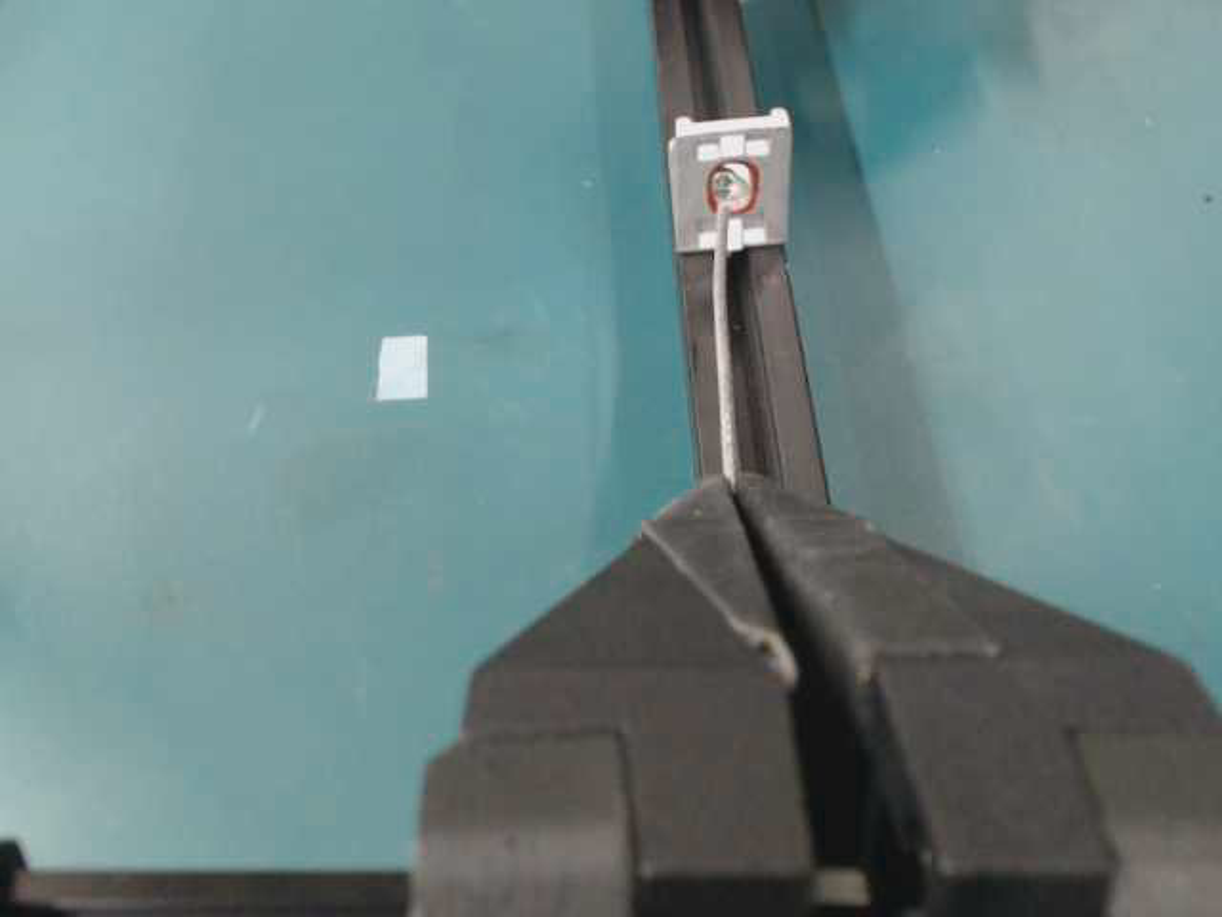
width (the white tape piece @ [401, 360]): 0.010 metres
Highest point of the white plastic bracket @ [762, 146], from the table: 0.065 metres
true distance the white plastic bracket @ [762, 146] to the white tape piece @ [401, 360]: 0.098 metres
